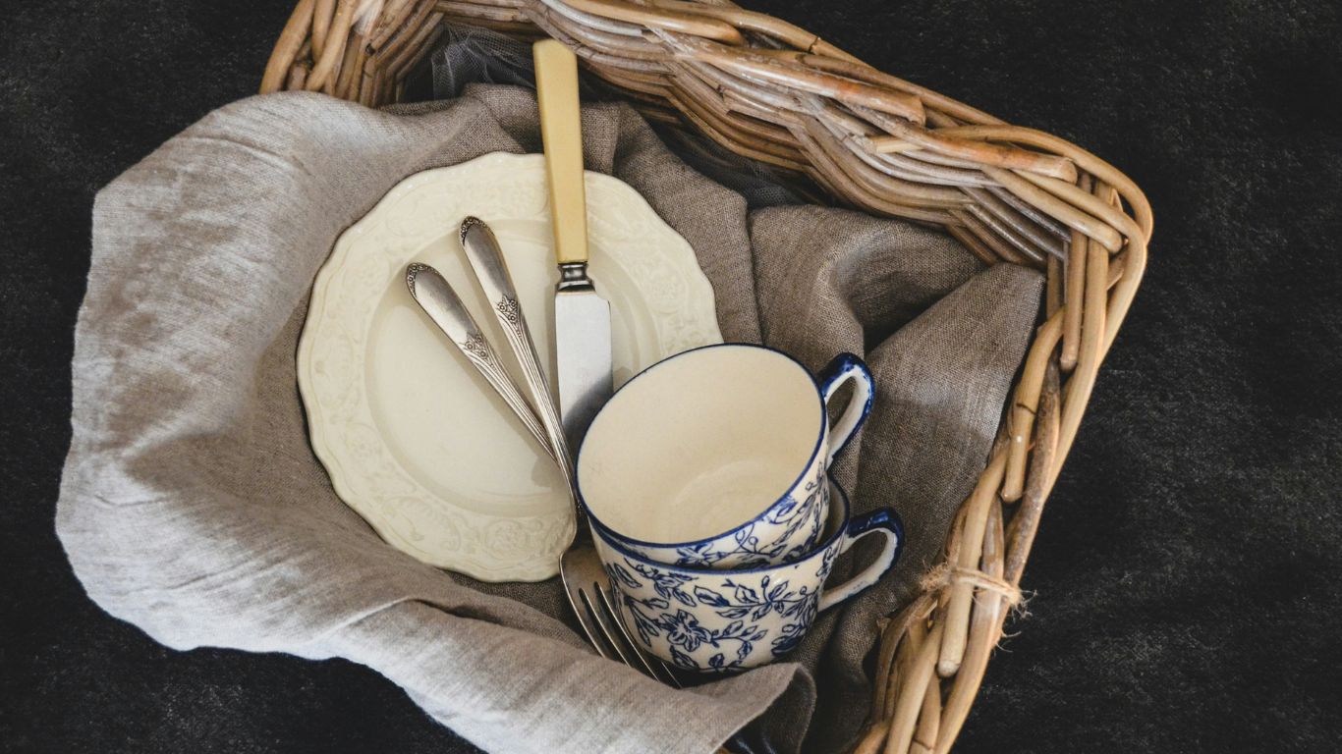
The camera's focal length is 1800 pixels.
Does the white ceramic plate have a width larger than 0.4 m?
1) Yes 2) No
2
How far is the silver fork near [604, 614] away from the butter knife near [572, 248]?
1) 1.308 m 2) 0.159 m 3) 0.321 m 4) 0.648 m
2
